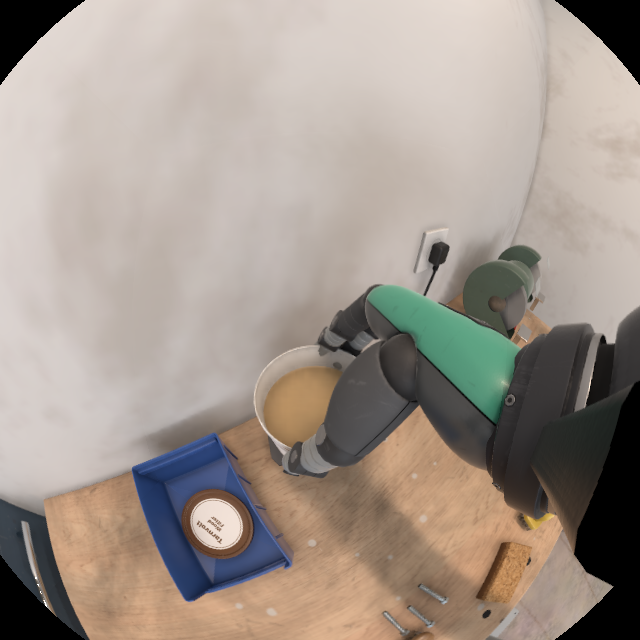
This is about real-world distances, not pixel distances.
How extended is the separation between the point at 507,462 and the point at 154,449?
0.438 metres

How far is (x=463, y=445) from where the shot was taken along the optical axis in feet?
0.201

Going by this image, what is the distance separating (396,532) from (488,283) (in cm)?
52.1

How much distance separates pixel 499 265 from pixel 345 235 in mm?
384

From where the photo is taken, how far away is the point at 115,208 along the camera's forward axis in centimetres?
11.6

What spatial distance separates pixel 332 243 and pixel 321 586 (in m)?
0.464

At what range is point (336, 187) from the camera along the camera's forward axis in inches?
8.68

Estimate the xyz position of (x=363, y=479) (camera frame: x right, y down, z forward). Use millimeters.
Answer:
(68, 249, 311)

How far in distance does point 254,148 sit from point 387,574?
52.3 cm

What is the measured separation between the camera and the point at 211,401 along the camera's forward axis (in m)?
0.303

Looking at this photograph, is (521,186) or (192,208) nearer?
(192,208)

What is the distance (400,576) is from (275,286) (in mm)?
442

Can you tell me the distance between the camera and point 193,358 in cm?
24.3

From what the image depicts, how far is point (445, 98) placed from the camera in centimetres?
20.1

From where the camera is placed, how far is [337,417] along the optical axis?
0.105m

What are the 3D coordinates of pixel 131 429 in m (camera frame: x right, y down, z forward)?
(-0.262, 0.152, 0.235)

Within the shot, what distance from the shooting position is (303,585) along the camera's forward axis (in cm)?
18.2

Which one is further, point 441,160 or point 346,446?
point 441,160

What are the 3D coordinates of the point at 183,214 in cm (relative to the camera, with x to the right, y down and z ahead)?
(-10.7, -8.3, 15.4)

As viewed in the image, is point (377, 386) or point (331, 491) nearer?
point (377, 386)

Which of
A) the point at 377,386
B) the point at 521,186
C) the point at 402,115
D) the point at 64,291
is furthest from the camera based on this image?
the point at 521,186

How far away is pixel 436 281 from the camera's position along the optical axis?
1.669 ft

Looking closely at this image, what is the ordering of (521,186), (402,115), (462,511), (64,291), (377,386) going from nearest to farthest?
(377,386)
(64,291)
(402,115)
(462,511)
(521,186)
